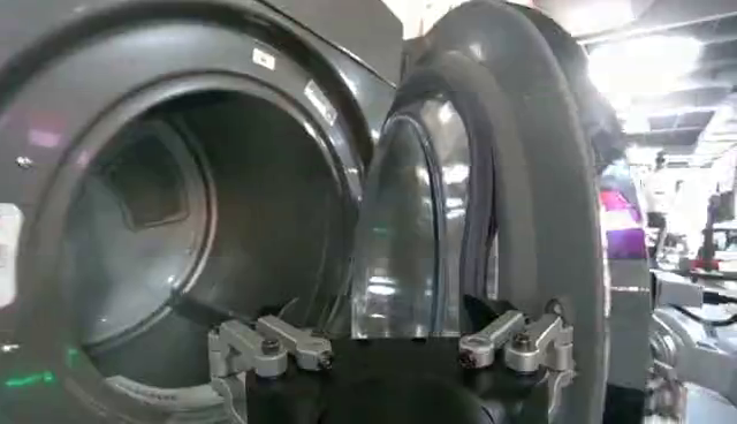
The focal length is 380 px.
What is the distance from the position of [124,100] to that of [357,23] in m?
0.468

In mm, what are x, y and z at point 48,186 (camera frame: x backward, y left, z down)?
(-300, 255, -25)

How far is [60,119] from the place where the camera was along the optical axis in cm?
30.8

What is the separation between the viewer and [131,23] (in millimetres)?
349

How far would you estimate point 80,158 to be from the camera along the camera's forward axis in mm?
317

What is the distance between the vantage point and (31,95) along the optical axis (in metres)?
0.296

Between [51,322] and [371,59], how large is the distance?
636mm

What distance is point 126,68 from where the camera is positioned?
0.346 metres

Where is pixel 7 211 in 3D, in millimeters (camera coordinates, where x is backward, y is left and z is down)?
(-281, 269, -4)

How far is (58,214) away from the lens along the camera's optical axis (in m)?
0.303

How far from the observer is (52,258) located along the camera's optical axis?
0.299 meters

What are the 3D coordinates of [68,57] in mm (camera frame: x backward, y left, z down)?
(-314, 251, -133)

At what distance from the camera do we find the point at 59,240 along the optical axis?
0.997 feet

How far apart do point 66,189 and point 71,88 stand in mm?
85

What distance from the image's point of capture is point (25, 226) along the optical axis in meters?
0.288

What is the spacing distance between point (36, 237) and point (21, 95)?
111mm
